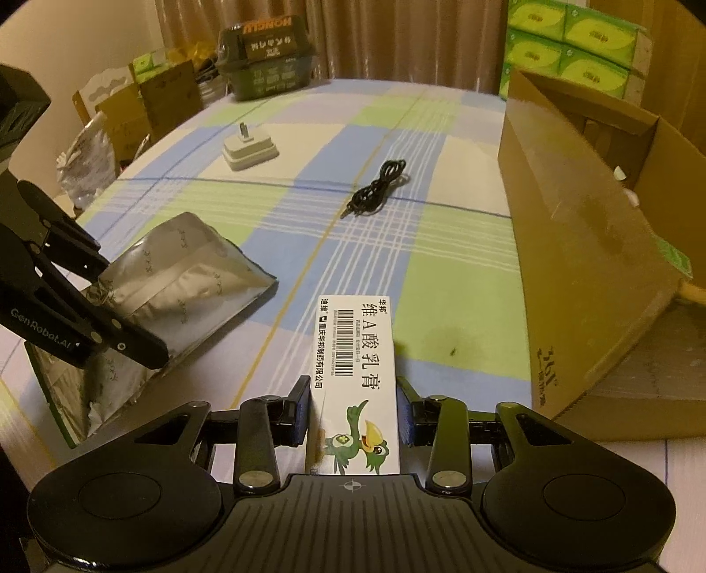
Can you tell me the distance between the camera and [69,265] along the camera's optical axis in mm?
154

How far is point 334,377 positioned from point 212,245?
0.129m

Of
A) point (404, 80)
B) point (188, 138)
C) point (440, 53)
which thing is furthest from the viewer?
point (404, 80)

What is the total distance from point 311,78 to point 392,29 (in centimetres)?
85.6

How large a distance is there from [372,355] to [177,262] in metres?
0.133

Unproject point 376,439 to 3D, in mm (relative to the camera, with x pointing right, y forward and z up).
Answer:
(9, 118, -51)

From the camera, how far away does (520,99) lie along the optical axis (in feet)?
0.759

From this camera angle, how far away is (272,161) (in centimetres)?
38.0

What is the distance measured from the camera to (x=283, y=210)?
0.311 metres

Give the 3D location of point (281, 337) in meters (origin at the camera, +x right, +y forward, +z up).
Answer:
(-0.047, 0.218, -0.021)

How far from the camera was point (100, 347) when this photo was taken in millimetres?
117

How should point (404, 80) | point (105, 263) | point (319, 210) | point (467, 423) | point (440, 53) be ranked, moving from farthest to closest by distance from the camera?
point (404, 80)
point (440, 53)
point (319, 210)
point (105, 263)
point (467, 423)

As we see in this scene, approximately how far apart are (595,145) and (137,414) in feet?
1.719

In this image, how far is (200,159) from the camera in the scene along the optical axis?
411mm

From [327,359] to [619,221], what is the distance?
13.6 cm

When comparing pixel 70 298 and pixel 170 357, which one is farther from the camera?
pixel 170 357

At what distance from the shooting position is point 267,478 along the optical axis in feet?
0.189

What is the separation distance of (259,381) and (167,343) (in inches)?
2.50

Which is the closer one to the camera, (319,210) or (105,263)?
(105,263)

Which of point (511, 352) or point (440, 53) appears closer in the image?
point (511, 352)

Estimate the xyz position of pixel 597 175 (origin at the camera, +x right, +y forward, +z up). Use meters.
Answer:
(0.111, 0.110, 0.059)

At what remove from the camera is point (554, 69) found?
1.245 feet

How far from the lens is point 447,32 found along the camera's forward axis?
39.34 inches
